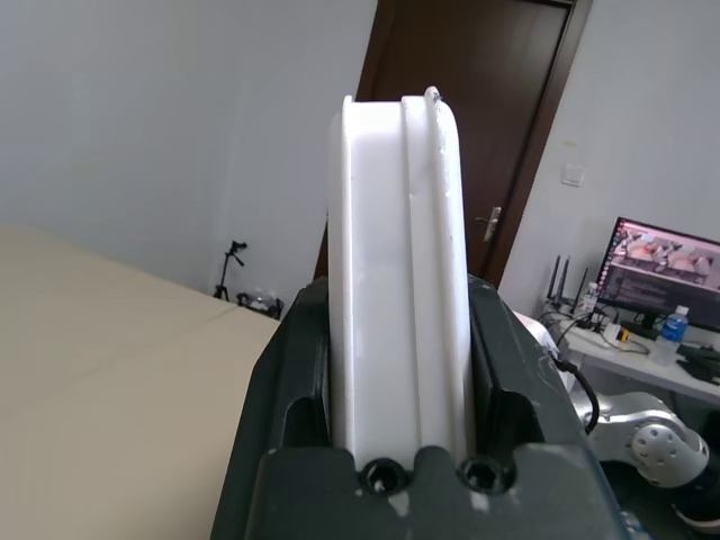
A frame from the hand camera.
How far does the camera sit from the spot at pixel (266,192) (metres)? Return JSON.
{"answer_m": 2.6}
Estimate the camera's range to the spot at pixel (299,83). (Unit: metres) Return JSON.
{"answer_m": 2.5}
I want to know how far the spot at pixel (572,284) is from the camera. (Unit: metres) Return JSON.
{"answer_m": 2.4}
depth check: the spot at pixel (675,116) vs the spot at pixel (295,426), which is farther
Return JSON.
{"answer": "spot at pixel (675,116)"}
The spot at pixel (498,54) — depth (metres)? Return JSON.
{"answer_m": 2.3}
What's the depth of the spot at pixel (8,312) in this frame (metres)? Return JSON.
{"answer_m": 0.6}
what's the real distance the spot at pixel (498,54) to the spot at pixel (295,426)
(Unit: metres) Return JSON.
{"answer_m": 2.6}
